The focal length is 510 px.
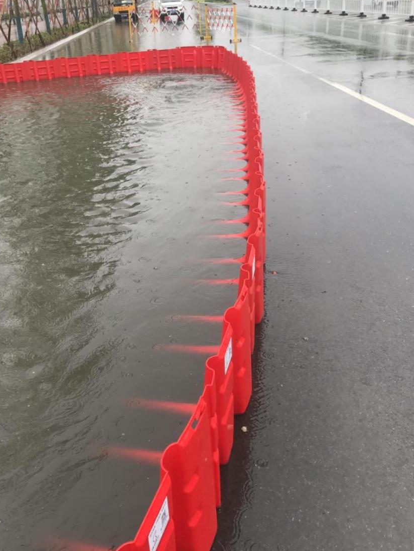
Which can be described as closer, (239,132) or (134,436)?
(134,436)

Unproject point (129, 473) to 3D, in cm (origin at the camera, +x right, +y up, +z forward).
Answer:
(-44, -112, 293)

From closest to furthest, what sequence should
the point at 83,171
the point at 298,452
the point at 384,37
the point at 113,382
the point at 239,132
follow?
the point at 298,452, the point at 113,382, the point at 83,171, the point at 239,132, the point at 384,37

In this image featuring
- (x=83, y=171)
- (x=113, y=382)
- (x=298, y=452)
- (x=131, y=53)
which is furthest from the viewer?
(x=131, y=53)

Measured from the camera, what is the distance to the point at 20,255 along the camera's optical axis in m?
5.42

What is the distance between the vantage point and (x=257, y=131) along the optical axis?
7255 millimetres

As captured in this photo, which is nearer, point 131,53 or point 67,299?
point 67,299

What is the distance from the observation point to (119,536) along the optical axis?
8.54 feet

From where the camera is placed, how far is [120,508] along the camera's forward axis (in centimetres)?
274

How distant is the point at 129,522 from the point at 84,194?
16.9 ft

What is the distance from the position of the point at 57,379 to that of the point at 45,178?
16.0 ft

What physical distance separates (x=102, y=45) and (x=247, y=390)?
96.8 feet

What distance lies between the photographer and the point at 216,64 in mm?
18061

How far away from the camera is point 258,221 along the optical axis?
13.6 feet

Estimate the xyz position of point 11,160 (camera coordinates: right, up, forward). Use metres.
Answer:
(-3.33, 1.96, 8.59)

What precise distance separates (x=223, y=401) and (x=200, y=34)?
33.2m

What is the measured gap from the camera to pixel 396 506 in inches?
103

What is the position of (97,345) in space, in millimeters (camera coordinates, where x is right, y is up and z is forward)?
(-854, -546, 3979)

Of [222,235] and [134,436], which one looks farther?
[222,235]

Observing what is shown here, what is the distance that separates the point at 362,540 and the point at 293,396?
1017mm

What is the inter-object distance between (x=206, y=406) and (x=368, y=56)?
19.3 meters

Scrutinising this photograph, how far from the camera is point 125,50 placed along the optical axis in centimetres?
2490

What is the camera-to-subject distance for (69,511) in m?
2.72
